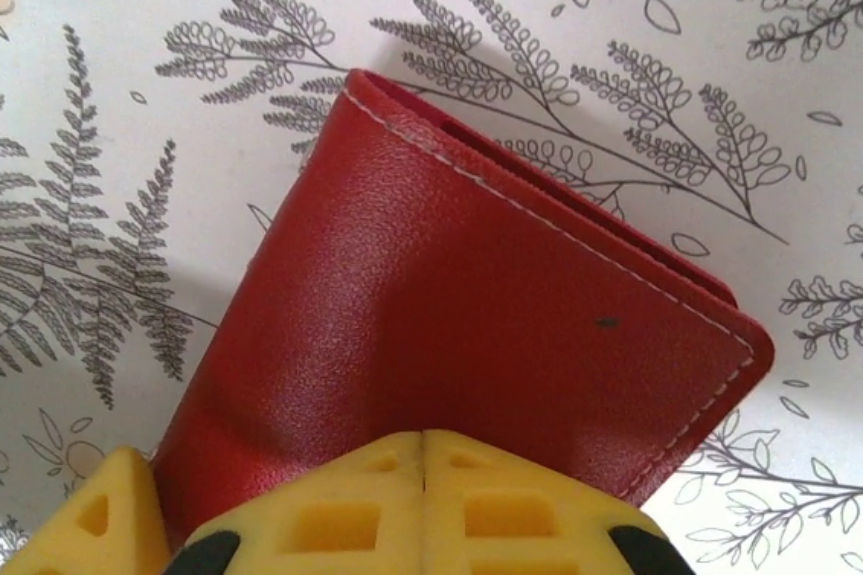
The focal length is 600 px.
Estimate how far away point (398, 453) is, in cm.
8.1
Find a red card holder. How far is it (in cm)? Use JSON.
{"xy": [429, 287], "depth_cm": 8.9}
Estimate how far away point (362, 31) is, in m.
0.100
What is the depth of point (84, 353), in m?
0.127
